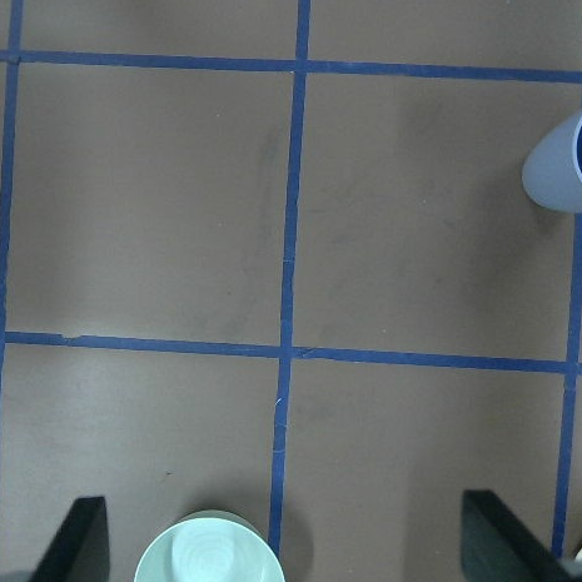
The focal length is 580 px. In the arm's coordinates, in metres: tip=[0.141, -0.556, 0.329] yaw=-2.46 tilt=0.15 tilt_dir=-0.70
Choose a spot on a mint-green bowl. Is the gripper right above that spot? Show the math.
Mint-green bowl: at (209, 561)
Where the gripper would land: (267, 383)
Gap right in the picture ≈ -0.052 m
Gap up in the picture ≈ -0.146 m
Picture right, in the arm's axes = (cos(yaw), sin(yaw)) = (cos(-2.46), sin(-2.46)) = (-0.777, -0.630)
Picture up, in the arm's axes = (-sin(yaw), cos(yaw)) = (0.630, -0.777)
Move = gap right × picture right + gap up × picture up = -0.052 × (-0.777, -0.630) + (-0.146) × (0.630, -0.777) = (-0.052, 0.146) m
New position = tip + move = (0.141, -0.556) + (-0.052, 0.146) = (0.089, -0.410) m
Distance to move = √((-0.052)² + 0.146²) = 0.155 m
Lined up (within 0.02 m)? 0.155 ≥ 0.02, so no
